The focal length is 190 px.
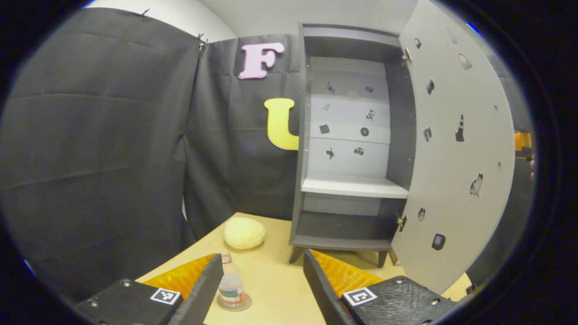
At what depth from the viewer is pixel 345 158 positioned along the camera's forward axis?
31.07 inches

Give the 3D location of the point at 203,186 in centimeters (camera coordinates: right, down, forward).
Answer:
(-53.3, 17.6, 104.4)

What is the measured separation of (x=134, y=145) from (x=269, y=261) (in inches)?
36.54

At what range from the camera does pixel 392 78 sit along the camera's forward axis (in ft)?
2.118

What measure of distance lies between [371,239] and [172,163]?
1114 mm

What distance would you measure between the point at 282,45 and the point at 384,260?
1.479 m

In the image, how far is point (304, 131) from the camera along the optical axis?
537 millimetres

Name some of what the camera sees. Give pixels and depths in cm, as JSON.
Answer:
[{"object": "open grey cabinet", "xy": [349, 145], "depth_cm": 78.1}]

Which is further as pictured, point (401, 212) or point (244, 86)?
point (244, 86)

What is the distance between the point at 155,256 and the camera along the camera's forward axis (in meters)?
0.754

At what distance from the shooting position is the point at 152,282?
0.064 meters

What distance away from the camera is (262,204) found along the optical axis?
3.364 feet

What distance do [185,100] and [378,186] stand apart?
1209 mm

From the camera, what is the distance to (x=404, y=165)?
0.579m

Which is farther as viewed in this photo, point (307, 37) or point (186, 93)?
point (186, 93)

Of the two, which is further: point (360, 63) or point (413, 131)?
point (360, 63)

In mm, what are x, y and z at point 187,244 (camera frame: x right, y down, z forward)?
(-702, 669, 1022)

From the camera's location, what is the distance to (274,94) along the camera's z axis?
101.0 cm
